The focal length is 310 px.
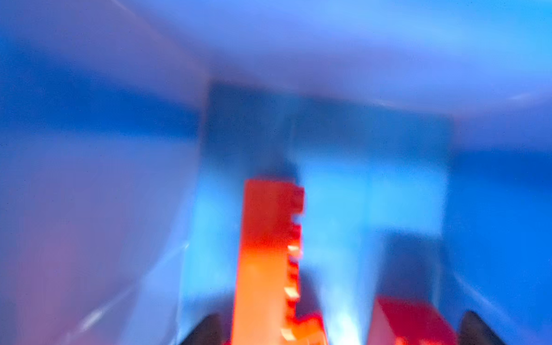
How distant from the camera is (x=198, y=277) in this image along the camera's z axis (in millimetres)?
163

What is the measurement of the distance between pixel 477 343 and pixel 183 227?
0.121m

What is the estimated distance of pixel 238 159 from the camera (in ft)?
0.517

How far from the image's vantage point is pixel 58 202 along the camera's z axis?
0.081 meters

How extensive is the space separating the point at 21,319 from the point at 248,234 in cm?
6.6

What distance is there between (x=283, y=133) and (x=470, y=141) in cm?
9.0

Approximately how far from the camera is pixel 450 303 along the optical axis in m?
0.141

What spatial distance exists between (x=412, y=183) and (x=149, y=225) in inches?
4.61

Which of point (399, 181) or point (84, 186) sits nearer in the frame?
point (84, 186)

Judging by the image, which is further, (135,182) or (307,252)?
(307,252)

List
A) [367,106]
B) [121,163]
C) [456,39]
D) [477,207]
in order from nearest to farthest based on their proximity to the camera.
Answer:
[456,39] < [121,163] < [477,207] < [367,106]

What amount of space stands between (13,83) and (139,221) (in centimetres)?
5.8

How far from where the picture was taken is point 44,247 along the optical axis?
0.079 metres

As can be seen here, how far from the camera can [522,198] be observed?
9.9cm

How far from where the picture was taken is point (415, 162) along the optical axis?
15.0cm

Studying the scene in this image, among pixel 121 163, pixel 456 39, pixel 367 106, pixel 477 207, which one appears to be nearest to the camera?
pixel 456 39

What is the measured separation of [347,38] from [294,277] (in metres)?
0.091

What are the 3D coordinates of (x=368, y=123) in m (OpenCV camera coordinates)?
(0.047, -0.023, 0.151)

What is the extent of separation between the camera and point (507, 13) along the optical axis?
0.054m

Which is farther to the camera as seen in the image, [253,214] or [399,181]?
[399,181]

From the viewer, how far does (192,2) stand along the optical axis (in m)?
0.081

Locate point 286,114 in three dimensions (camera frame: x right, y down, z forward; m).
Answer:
(0.006, -0.027, 0.154)

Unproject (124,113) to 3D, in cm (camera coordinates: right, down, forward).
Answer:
(-4.1, -1.6, 9.8)
